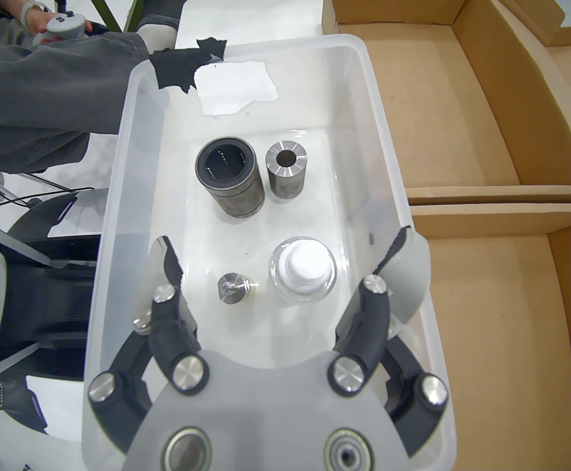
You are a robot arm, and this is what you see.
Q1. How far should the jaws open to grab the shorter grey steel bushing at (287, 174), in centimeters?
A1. 3.4

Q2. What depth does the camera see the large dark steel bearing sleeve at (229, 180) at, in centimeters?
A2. 16.9

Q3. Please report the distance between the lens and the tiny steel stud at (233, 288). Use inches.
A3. 6.7

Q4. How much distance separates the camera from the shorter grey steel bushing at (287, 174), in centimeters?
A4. 18.8

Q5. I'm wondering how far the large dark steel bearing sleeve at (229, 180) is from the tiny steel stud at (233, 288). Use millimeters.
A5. 85

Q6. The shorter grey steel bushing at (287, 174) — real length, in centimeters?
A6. 5.9

